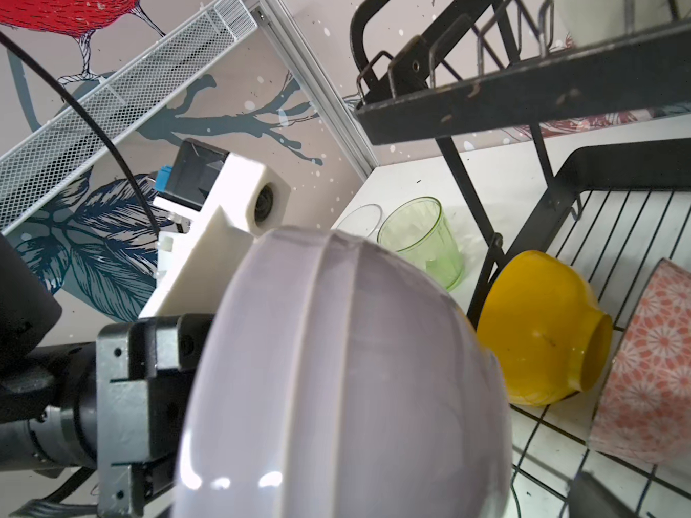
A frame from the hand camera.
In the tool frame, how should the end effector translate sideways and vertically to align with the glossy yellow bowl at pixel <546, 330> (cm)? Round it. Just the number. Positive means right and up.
10, -3
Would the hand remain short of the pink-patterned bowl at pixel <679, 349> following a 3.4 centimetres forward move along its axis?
Yep
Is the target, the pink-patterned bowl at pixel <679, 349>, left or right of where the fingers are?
right
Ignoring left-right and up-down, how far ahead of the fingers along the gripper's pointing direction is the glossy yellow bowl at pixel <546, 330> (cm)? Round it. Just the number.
12
